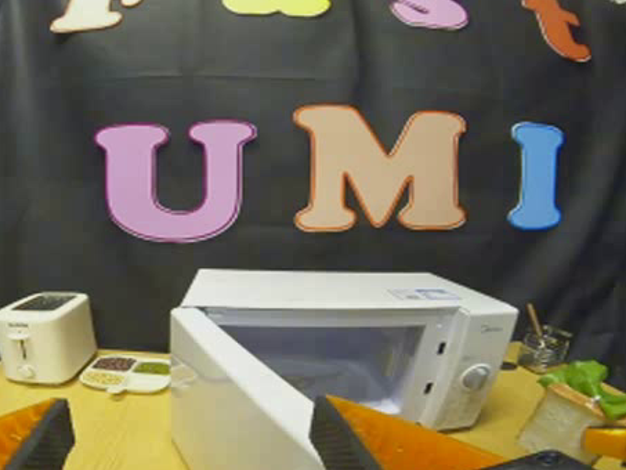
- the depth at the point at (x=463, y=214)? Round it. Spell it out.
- eighty-three centimetres
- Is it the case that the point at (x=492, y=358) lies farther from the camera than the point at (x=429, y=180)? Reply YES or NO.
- NO
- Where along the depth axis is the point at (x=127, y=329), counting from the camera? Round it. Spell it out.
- seventy-seven centimetres
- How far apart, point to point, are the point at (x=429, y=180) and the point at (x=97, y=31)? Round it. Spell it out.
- seventy-five centimetres
